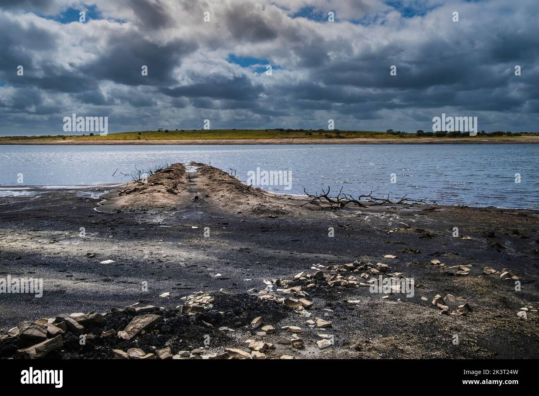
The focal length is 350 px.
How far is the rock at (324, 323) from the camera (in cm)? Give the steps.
Endpoints: (315, 323), (331, 323)
Physical size ~ 28.8 cm
Apparent size = 331 - 315 = 16 px
Depth = focal length * physical size / apparent size = 350 * 28.8 / 16 = 630.0 cm
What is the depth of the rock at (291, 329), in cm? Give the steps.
Endpoints: (281, 327), (301, 330)
Physical size ~ 33.9 cm
Apparent size = sqrt((301 - 281)**2 + (330 - 327)**2) = 20 px
Depth = focal length * physical size / apparent size = 350 * 33.9 / 20 = 593.2 cm
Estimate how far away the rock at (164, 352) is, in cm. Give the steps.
Endpoints: (156, 355), (171, 351)
Physical size ~ 22.1 cm
Apparent size = sqrt((171 - 156)**2 + (355 - 351)**2) = 16 px
Depth = focal length * physical size / apparent size = 350 * 22.1 / 16 = 483.4 cm
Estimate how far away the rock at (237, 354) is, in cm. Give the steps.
Endpoints: (225, 350), (252, 356)
Physical size ~ 38.6 cm
Apparent size = sqrt((252 - 225)**2 + (356 - 350)**2) = 28 px
Depth = focal length * physical size / apparent size = 350 * 38.6 / 28 = 482.5 cm
